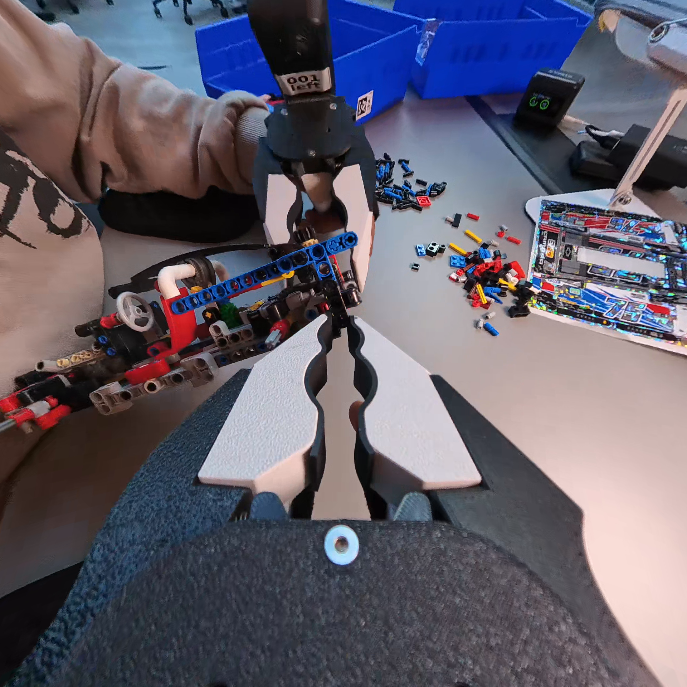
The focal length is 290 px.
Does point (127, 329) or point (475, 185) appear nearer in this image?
point (127, 329)

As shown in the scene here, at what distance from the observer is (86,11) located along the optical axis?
280.0cm

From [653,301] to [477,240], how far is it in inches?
7.17

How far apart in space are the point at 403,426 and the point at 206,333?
127mm

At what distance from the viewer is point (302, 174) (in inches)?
9.73

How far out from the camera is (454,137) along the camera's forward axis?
1.552 feet

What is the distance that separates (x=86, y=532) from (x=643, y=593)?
0.367m

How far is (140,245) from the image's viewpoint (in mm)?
332

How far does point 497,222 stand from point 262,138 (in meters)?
0.294

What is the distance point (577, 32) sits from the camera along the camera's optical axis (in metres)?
0.494

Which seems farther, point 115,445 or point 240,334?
point 115,445

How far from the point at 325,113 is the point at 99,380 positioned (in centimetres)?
25.1

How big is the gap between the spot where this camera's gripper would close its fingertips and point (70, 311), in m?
0.264

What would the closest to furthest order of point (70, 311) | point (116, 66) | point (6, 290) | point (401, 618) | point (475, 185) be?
point (401, 618) → point (6, 290) → point (70, 311) → point (116, 66) → point (475, 185)

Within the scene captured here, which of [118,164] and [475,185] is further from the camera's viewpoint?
[475,185]

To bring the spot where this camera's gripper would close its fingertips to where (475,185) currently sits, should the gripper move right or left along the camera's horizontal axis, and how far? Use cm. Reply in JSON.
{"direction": "right", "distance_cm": 18.7}

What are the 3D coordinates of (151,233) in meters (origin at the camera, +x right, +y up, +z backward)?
(-0.223, 0.127, -0.335)

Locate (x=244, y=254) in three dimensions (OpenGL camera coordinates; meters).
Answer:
(-0.113, 0.101, -0.329)

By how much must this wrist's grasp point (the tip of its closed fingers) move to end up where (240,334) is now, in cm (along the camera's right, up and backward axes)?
(-5.5, -1.0, 0.0)

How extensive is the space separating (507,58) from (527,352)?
0.573 meters

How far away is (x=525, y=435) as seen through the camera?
23.4cm

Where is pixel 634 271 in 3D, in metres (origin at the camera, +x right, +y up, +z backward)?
(0.317, 0.078, -0.314)

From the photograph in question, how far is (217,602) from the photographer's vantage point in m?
0.043

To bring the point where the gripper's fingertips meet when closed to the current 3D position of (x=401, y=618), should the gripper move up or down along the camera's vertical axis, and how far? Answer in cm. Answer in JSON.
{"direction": "down", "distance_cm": 5.4}

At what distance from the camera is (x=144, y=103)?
0.301 m

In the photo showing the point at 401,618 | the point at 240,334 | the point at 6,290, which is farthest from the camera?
the point at 6,290

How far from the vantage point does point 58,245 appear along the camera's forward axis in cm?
26.3
